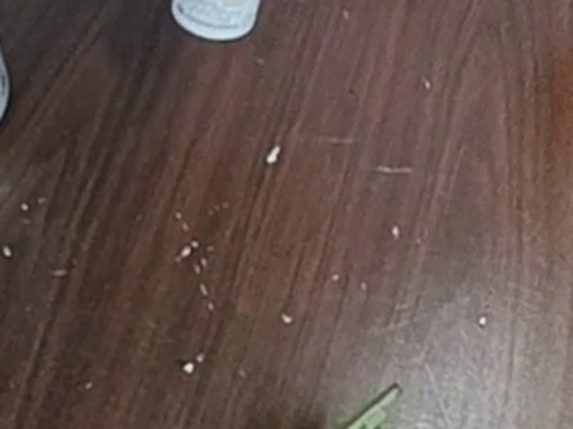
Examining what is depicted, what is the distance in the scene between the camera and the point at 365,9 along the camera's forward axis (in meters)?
0.36

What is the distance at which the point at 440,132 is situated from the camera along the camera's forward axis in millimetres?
329

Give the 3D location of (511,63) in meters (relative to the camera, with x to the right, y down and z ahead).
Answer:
(0.126, -0.083, 0.360)

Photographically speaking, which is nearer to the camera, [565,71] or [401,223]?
[401,223]

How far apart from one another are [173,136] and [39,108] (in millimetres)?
65

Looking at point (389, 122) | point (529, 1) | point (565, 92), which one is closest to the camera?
point (389, 122)

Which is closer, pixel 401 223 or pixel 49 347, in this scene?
pixel 49 347

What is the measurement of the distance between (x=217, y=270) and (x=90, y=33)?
0.14 meters

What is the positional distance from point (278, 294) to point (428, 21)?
183 mm

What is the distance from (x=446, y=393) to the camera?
0.890 feet

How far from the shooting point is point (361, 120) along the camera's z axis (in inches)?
12.80

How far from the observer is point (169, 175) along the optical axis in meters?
0.29

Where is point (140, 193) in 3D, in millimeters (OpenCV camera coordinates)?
(-63, -9, 289)

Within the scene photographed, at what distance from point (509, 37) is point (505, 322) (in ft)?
0.56

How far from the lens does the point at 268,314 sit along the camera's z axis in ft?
0.90

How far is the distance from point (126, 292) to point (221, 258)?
4.2 cm

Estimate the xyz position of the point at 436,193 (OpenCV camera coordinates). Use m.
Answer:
(0.070, -0.010, 0.313)

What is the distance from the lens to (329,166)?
1.017ft

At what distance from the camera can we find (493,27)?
1.216ft

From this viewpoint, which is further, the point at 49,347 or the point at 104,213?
the point at 104,213

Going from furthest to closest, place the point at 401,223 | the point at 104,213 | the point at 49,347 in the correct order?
the point at 401,223 > the point at 104,213 > the point at 49,347

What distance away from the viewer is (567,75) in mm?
365

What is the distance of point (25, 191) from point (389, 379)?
0.571 feet
